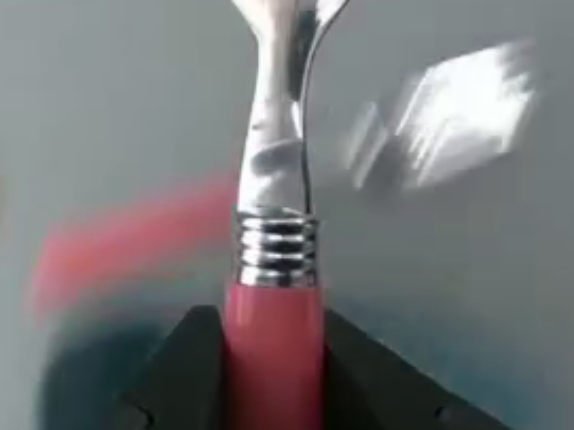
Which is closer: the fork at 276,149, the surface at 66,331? Should be the fork at 276,149.
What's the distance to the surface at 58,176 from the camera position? Looks like 27.1 centimetres.
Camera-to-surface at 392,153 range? It's about 26.1 centimetres away.
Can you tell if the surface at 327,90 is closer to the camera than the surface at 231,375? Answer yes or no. No
